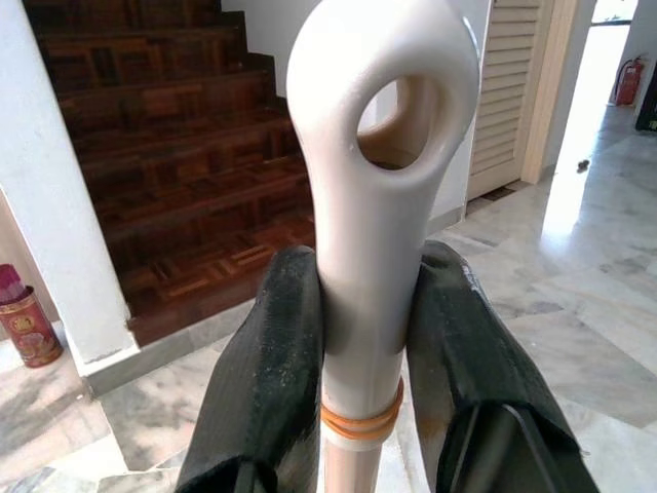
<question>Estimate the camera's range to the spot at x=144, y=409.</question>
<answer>~102.6 centimetres</answer>
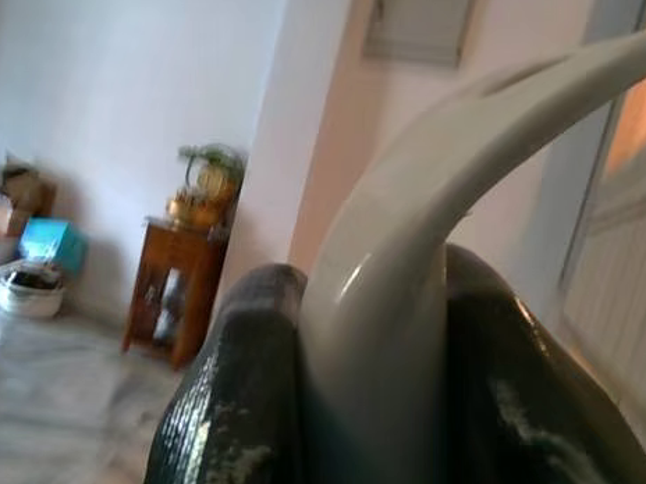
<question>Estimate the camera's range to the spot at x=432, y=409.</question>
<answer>~6.8 centimetres</answer>
